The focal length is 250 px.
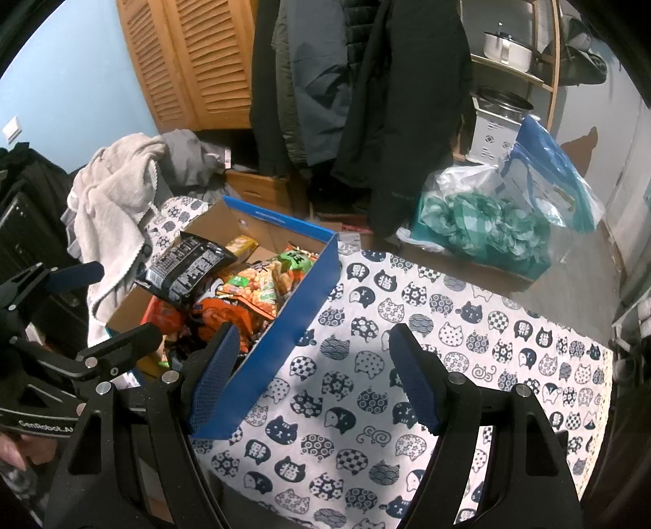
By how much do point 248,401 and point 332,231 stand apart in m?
0.245

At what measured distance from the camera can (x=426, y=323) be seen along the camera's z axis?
0.345 metres

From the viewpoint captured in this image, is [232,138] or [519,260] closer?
[519,260]

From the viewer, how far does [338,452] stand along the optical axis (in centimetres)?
24.9

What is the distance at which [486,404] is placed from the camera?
0.062 metres

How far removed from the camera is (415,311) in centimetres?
35.6

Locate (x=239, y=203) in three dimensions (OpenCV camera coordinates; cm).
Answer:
(-12.4, -9.9, 39.0)

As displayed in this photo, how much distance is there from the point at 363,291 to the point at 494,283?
357 millimetres

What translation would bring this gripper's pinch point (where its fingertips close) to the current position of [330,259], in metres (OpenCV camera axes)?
(0.020, -0.043, 0.206)

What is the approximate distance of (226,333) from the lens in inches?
4.05

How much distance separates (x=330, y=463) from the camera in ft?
0.783

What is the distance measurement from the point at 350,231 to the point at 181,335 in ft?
2.134

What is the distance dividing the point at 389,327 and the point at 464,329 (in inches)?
4.79

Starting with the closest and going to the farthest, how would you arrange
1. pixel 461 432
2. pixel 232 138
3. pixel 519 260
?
pixel 461 432 < pixel 519 260 < pixel 232 138

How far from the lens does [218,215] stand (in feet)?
1.366

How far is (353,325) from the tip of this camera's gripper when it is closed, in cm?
22.7

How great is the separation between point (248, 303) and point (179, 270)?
0.091m

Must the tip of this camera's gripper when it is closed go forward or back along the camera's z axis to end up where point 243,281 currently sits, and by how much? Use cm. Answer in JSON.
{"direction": "forward", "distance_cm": 14.9}

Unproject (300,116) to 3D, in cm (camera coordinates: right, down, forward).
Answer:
(-3.6, -34.7, 52.2)

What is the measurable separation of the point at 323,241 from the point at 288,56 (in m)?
0.440

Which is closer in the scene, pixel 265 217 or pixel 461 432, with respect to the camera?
pixel 461 432

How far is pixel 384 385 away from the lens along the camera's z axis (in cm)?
30.0

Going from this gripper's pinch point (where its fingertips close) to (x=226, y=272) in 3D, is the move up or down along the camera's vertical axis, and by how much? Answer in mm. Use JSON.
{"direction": "up", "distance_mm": 25}

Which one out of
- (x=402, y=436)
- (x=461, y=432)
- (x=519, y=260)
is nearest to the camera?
(x=461, y=432)

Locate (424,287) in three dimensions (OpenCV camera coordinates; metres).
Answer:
(0.174, 0.037, 0.370)

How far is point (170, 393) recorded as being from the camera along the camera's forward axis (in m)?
0.066

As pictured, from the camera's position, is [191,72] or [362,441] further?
[191,72]
